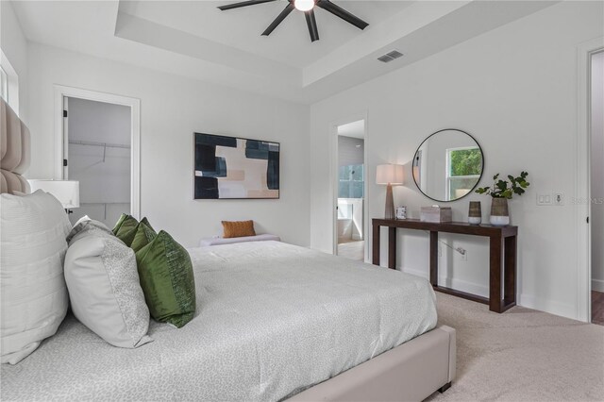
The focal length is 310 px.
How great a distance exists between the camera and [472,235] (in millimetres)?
3279

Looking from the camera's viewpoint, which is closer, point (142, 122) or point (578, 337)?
point (578, 337)

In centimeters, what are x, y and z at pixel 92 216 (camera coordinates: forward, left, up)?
(483, 328, -24)

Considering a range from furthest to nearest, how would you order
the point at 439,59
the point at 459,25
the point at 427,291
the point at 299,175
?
1. the point at 299,175
2. the point at 439,59
3. the point at 459,25
4. the point at 427,291

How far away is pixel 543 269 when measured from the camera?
113 inches

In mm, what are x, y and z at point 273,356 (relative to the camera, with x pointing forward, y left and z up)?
(1124, 105, -564)

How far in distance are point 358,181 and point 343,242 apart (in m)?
1.78

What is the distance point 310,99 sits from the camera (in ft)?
17.4

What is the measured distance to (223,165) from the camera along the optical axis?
4574mm

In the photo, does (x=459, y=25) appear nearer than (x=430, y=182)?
Yes

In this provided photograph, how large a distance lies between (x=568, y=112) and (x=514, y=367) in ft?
7.23

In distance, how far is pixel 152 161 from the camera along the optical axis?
4.04m

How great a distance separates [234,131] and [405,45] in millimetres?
2631

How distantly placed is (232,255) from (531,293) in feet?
9.23

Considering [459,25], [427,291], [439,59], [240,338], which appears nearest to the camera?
[240,338]

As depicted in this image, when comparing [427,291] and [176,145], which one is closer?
[427,291]

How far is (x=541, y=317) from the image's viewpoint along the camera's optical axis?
2.70 m

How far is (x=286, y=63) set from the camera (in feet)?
14.7

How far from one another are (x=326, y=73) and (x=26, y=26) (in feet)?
10.7

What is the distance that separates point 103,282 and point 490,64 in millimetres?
3810

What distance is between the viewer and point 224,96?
4645mm

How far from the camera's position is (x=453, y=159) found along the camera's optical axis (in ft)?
11.6

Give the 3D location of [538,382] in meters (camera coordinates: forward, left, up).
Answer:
(1.77, -1.36, -1.04)
